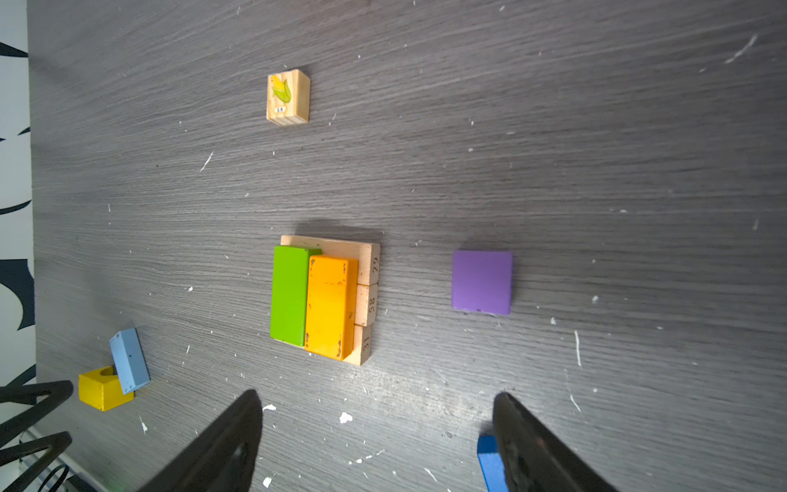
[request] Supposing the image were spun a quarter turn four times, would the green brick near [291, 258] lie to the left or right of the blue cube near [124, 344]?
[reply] Right
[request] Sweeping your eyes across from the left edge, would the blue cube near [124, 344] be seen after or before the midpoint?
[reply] Before
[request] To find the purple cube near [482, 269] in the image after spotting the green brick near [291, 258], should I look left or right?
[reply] Right
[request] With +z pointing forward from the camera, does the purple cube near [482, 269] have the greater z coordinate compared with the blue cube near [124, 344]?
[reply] No
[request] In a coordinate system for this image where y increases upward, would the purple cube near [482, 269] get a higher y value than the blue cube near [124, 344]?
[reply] Yes
